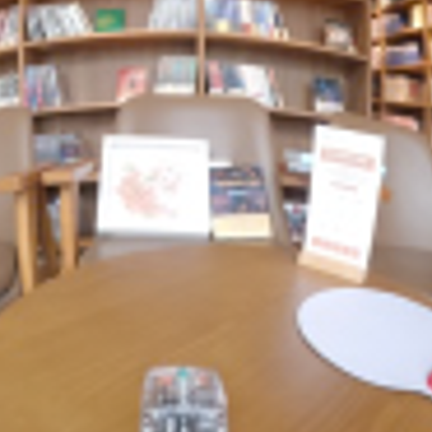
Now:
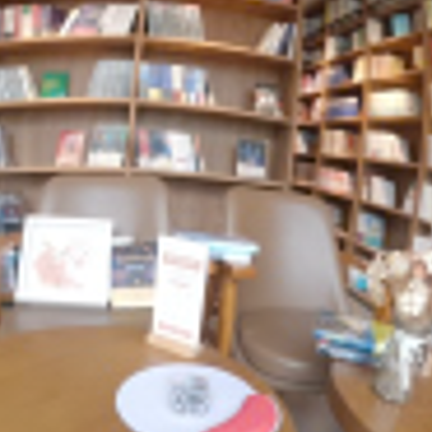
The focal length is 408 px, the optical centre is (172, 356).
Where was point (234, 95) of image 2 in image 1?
[304, 31]
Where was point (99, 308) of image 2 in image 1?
[200, 239]
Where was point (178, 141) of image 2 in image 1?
[252, 75]
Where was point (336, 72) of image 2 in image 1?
[392, 20]
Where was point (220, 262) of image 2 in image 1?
hidden
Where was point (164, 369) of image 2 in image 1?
[338, 293]
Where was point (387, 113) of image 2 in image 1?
out of view
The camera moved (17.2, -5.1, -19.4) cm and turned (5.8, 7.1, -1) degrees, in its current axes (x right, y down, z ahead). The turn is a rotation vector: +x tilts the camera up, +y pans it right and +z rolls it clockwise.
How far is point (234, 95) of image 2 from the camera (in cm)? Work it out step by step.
Match in image 1: (304, 31)
Lens distortion: too large to triangulate
Estimated depth ≈ 210.1 cm
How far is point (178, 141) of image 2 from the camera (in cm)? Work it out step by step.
Match in image 1: (252, 75)
Lens distortion: too large to triangulate
Estimated depth ≈ 198.4 cm
